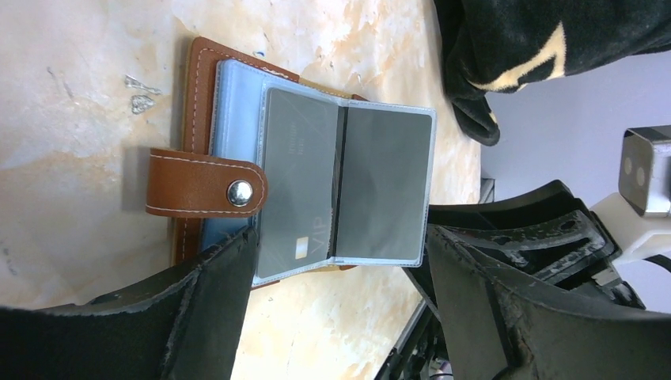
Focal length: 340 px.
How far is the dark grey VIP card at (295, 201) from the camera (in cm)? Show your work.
True size: about 8.5 cm
Opposite edges: (292, 269), (302, 95)
Size in pixels = sqrt((302 - 292)^2 + (269 - 95)^2) = 174 px
Distance = focal length * true size / size in pixels = 340 * 8.5 / 174 = 16.6 cm
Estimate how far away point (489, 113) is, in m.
0.399
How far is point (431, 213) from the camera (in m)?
0.238
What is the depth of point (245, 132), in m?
0.139
